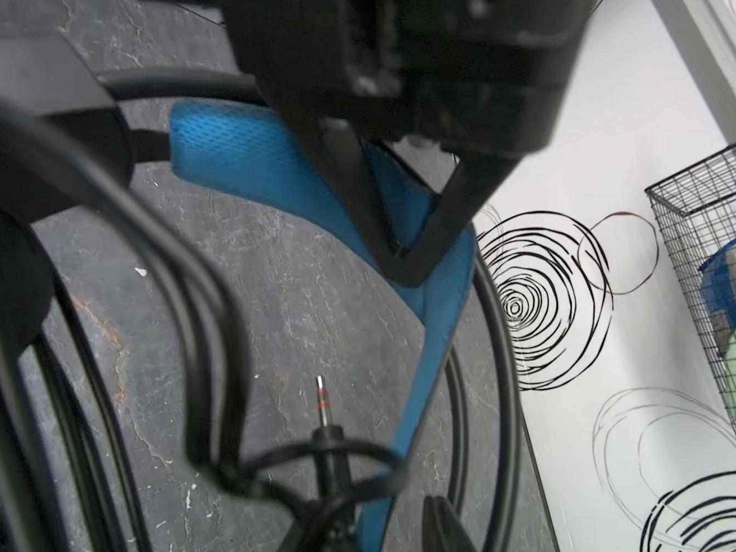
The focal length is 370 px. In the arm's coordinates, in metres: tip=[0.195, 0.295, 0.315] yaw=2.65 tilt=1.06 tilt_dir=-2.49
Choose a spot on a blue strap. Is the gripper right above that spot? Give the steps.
Blue strap: pixel (234, 149)
Going straight down, the gripper lands at: (157, 504)
Offset right in the image ≈ -0.049 m (measured in the arm's xy plane; from this camera angle, the point appears right of the landing spot)
Offset up in the image ≈ 0.089 m
Image right, in the arm's axes = (cos(yaw), sin(yaw)) = (cos(2.65), sin(2.65)) = (-0.882, 0.472)
Image up, in the arm's axes = (-sin(yaw), cos(yaw)) = (-0.472, -0.882)
Move = offset right × image right + offset up × image up = -0.049 × (-0.882, 0.472) + 0.089 × (-0.472, -0.882) = (0.001, -0.102) m
Target = tip + move = (0.195, 0.295) + (0.001, -0.102) = (0.196, 0.193) m
Length of the move = √(0.001² + (-0.102)²) = 0.102 m
Lined up (within 0.02 m)? 0.102 ≥ 0.02, so no
